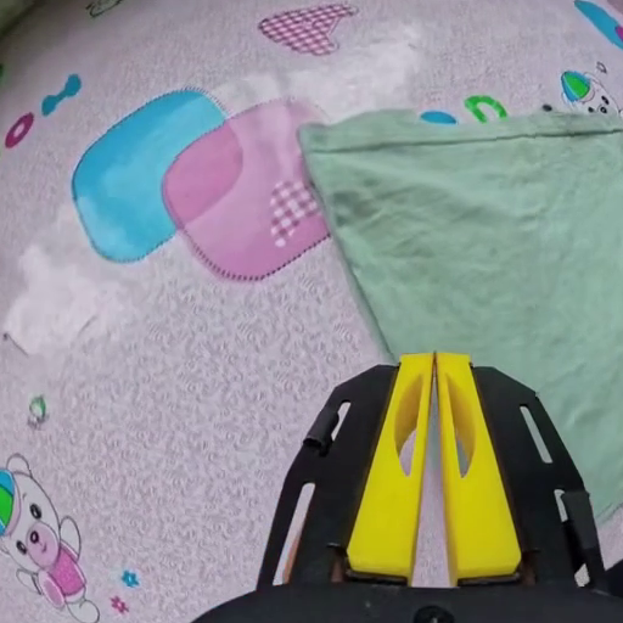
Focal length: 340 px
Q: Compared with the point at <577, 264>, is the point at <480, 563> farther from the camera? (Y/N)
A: N
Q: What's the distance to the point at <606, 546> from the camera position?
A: That's 7.6 inches.
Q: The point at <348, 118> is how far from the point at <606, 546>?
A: roughly 18.6 inches
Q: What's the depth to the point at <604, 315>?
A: Depth: 9.0 inches.
